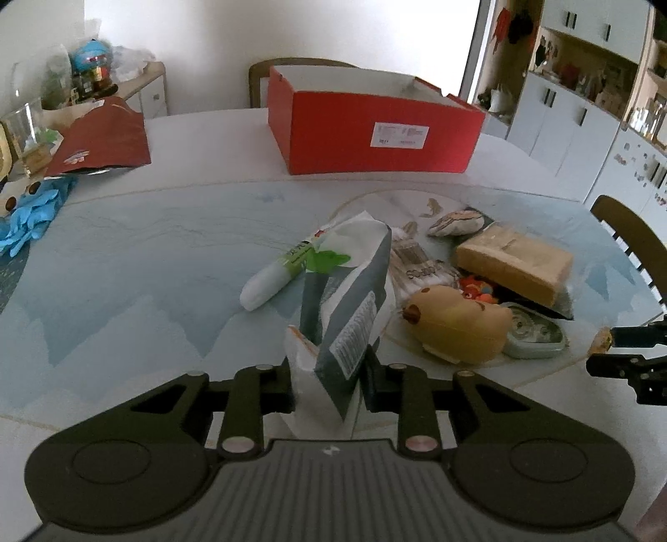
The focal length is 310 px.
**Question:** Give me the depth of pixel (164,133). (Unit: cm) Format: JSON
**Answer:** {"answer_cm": 46.1}

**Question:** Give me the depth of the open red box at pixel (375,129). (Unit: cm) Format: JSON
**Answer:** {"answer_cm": 35.0}

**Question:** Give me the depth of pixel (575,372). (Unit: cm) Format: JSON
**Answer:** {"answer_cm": 21.1}

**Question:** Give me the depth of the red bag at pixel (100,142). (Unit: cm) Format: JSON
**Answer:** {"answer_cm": 34.8}

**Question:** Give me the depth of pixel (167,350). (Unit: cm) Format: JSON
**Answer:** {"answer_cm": 19.6}

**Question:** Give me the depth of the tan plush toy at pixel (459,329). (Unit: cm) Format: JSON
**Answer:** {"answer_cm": 18.8}

